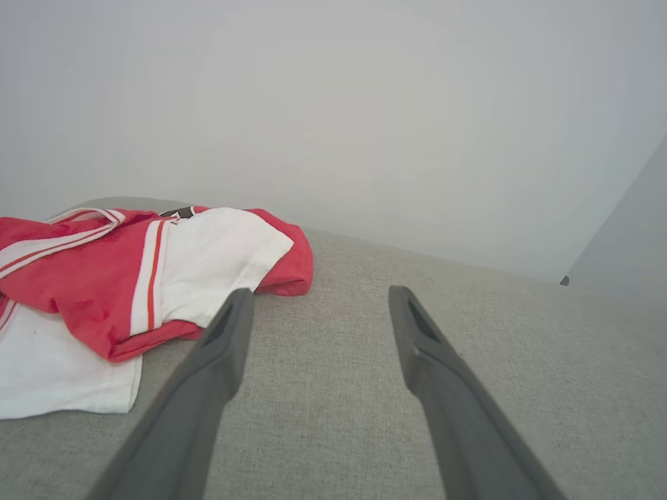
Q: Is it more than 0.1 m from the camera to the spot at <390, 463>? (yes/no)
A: yes
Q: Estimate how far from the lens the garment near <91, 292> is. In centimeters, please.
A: I'd say 23.5 cm.
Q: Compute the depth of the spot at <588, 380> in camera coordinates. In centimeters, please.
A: Somewhere near 31.5 cm.
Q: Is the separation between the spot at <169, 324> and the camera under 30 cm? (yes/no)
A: yes
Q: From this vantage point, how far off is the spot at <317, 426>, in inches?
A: It's 8.9 in away.
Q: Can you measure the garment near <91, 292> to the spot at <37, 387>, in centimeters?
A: Roughly 6.5 cm in a straight line.
